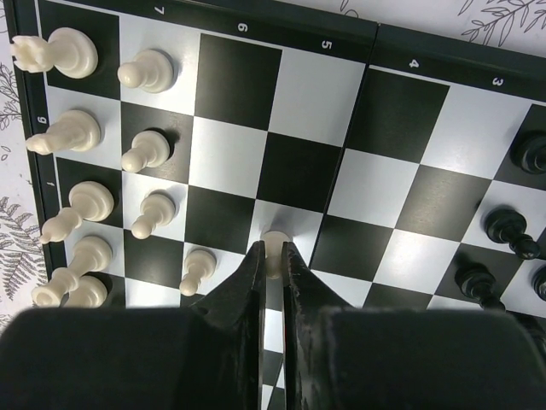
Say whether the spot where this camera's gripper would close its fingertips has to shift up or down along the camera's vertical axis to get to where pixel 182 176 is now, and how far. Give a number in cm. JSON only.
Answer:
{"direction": "up", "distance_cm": 3.4}

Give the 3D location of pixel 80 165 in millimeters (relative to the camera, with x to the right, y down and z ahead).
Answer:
(-91, -20, 154)

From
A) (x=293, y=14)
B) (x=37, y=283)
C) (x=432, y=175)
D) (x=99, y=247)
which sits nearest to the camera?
(x=293, y=14)

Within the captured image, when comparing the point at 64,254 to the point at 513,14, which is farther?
the point at 64,254

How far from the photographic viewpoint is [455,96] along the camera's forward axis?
0.415 ft

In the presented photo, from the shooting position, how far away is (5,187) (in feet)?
0.601

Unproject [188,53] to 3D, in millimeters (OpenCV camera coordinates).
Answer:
(-34, -60, 128)

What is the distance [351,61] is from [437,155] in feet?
0.171

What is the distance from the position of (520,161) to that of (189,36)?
138mm

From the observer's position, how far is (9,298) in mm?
222

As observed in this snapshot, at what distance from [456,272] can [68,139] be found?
0.179 m

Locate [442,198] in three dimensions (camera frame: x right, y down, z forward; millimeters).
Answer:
(72, -4, 144)

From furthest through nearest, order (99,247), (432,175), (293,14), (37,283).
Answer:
(37,283) > (99,247) > (432,175) > (293,14)

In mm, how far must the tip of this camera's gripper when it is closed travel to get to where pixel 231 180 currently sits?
37

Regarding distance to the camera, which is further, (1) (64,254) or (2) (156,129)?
(1) (64,254)

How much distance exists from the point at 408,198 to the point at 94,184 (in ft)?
0.466

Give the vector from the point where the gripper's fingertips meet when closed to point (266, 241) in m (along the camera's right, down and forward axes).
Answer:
(-0.003, -0.004, 0.006)

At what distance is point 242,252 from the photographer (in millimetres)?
167

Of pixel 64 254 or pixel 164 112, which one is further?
pixel 64 254

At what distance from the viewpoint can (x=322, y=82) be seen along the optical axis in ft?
0.422

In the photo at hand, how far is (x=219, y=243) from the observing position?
0.166m

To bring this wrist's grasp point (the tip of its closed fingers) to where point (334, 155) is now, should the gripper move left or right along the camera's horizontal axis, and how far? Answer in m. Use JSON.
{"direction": "right", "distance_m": 0.026}

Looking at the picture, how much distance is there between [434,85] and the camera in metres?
0.125

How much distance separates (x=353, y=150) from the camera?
139 millimetres

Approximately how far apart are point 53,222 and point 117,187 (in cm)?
3.2

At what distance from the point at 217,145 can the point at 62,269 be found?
0.091 meters

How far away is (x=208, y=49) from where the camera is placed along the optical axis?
0.127 m
